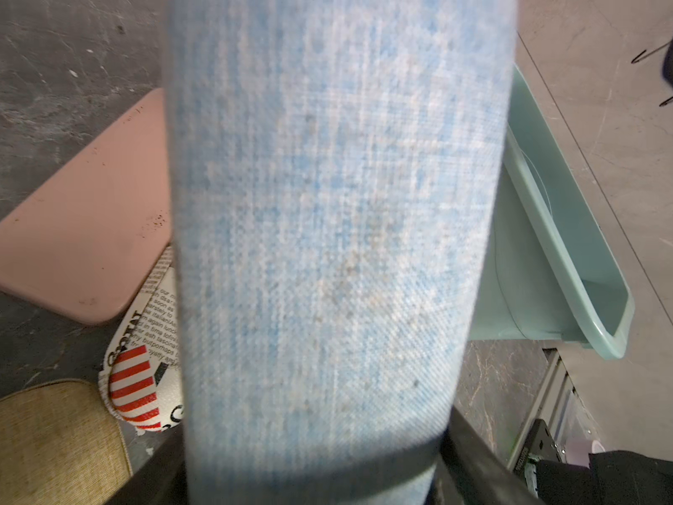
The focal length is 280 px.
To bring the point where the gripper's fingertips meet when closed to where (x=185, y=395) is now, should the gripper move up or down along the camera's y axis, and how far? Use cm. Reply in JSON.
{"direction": "up", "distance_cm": 2.1}

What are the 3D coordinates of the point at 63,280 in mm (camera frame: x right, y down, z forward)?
(-143, 13, 140)

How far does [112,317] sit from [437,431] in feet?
0.546

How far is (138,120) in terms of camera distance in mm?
186

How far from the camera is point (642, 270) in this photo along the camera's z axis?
515mm

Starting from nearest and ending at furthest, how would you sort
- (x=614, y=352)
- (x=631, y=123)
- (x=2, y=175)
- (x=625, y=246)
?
(x=2, y=175) < (x=614, y=352) < (x=631, y=123) < (x=625, y=246)

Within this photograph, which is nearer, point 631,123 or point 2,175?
point 2,175

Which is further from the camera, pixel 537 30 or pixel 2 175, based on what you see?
pixel 537 30

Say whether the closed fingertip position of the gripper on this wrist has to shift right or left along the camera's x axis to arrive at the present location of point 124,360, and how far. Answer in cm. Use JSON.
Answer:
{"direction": "left", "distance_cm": 10.4}

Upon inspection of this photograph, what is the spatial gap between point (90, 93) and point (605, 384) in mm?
878

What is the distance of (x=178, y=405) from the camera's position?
0.081 m

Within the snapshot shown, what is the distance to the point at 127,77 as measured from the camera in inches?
8.71

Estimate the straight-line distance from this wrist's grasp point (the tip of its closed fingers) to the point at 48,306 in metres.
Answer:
0.149

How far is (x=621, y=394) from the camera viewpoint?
0.573m

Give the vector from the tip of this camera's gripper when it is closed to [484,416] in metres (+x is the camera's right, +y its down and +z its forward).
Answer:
(0.198, 0.154, 0.293)

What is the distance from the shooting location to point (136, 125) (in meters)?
0.185

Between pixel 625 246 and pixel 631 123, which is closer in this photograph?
pixel 631 123

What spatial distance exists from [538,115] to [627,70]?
27.1 centimetres

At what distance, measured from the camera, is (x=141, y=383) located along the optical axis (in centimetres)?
14.3

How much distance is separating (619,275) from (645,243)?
26.4cm

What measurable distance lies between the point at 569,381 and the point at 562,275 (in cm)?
57.0

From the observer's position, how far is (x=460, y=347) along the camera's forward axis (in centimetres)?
6.5

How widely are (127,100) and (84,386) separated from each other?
7.88 inches

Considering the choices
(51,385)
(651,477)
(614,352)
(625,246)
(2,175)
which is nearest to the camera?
(51,385)

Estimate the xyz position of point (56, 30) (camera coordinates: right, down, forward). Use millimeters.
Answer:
(-214, -159, 197)

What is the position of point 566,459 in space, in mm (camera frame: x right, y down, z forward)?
(363, 307, 481)

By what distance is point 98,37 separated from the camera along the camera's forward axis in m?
0.216
